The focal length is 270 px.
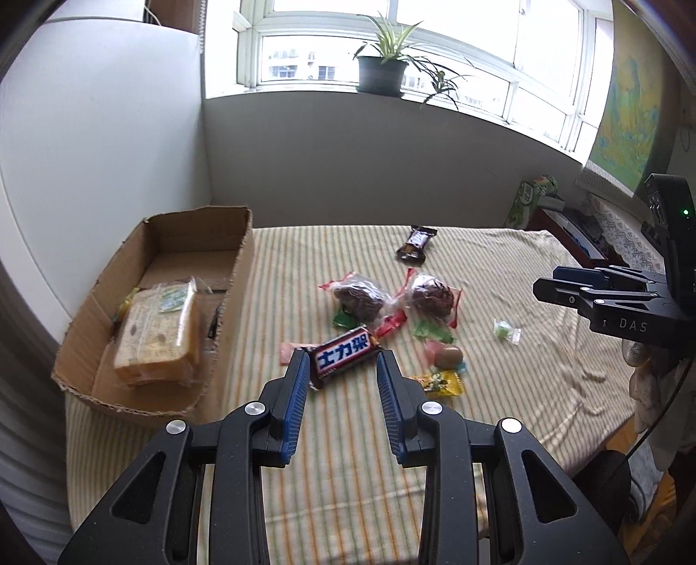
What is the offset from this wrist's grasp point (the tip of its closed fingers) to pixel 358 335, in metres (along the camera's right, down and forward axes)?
(0.014, 0.008, 0.110)

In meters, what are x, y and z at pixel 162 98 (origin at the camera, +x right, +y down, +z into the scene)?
(-0.350, -0.368, 0.328)

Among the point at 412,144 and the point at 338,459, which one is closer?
the point at 338,459

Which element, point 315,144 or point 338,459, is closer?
point 338,459

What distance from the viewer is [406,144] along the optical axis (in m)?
0.70

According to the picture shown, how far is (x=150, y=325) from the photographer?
0.20 meters

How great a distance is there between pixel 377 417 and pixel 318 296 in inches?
5.85

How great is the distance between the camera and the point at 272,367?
22.8 cm

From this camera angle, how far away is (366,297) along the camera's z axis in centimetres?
26.4

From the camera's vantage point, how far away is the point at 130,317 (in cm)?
20.0

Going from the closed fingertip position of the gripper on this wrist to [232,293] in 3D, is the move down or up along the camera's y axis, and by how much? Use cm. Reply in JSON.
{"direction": "up", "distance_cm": 3.0}

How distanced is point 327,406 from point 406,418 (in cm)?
14.9

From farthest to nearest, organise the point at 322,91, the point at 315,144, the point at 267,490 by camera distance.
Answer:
the point at 315,144, the point at 322,91, the point at 267,490

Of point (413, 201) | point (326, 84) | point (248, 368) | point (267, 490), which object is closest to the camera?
point (267, 490)

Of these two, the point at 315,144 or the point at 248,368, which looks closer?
the point at 248,368

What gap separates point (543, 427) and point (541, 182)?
0.96m

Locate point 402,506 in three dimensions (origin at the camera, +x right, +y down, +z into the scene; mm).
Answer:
(44, 162, 146)

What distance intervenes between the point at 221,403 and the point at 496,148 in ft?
3.32

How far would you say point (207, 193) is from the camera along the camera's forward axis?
681mm

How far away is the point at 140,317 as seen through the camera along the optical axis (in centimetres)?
20.1

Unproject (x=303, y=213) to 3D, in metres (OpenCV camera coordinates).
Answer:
(-0.127, -0.238, 0.822)

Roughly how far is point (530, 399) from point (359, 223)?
760 millimetres

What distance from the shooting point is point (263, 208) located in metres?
0.79

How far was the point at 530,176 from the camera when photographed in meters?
0.81

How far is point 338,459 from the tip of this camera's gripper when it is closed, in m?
0.10

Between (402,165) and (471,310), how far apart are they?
1.999ft

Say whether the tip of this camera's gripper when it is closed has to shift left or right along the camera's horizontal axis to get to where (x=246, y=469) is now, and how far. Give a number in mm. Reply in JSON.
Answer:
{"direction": "left", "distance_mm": 22}
